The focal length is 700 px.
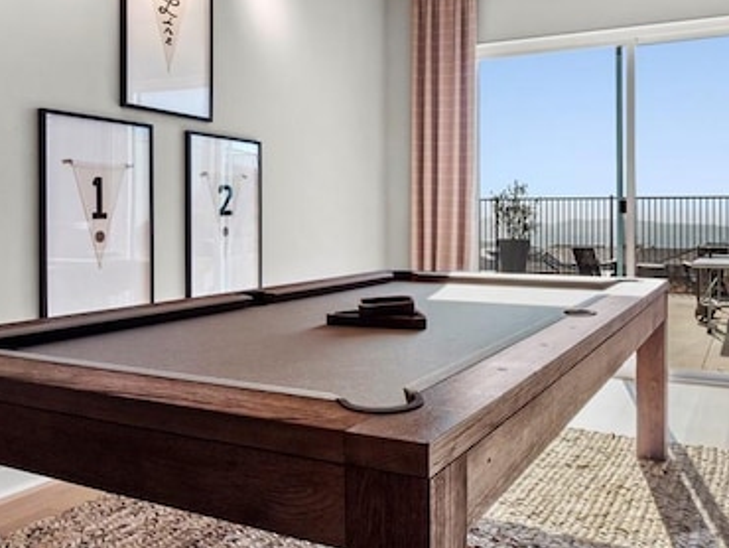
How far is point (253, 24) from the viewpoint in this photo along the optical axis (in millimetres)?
3896

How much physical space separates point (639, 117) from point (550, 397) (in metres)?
3.74

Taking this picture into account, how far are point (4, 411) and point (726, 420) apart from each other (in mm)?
3338

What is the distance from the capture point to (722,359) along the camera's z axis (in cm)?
442

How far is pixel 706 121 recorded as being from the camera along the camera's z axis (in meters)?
4.33

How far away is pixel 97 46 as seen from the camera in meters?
3.01

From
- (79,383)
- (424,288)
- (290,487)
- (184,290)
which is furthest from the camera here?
(184,290)

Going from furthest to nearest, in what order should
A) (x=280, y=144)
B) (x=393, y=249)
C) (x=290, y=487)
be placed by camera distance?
(x=393, y=249), (x=280, y=144), (x=290, y=487)

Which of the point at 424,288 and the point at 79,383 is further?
the point at 424,288

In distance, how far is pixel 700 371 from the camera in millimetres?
4364

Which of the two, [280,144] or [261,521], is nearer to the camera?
[261,521]

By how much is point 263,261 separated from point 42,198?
1.40 m

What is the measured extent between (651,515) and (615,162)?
2.82 m

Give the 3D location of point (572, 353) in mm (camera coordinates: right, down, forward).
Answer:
(425, 161, 1397)

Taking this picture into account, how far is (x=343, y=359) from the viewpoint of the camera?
147 cm

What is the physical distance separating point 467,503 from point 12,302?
2.35 metres

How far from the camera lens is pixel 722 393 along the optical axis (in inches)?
157

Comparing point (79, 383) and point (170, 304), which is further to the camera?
point (170, 304)

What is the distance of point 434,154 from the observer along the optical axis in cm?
493

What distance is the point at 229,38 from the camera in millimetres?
3733

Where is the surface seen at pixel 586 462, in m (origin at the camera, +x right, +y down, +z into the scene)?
(0.95, 0.79, 2.94)

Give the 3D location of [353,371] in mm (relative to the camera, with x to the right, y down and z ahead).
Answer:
(-17, 184, 1347)

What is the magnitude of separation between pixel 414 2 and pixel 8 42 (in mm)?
3013
